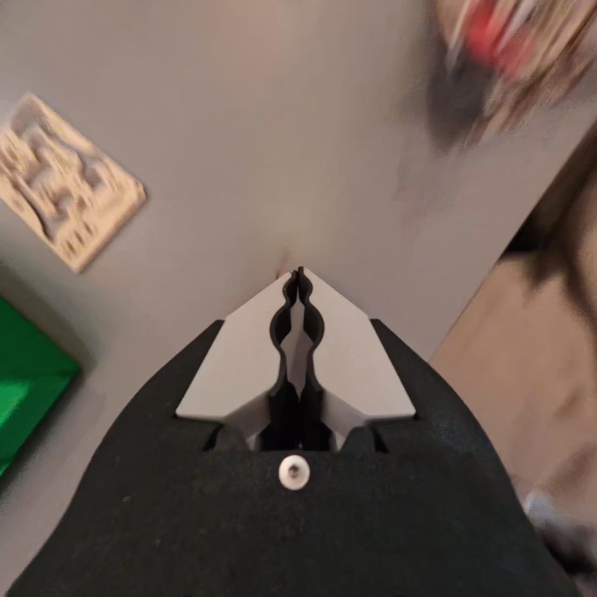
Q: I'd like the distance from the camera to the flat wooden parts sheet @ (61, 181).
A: 229 mm
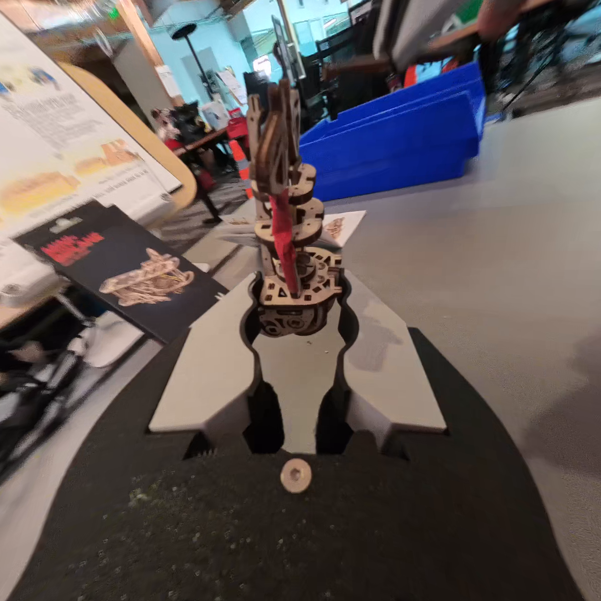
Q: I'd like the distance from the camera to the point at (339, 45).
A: 2021 mm
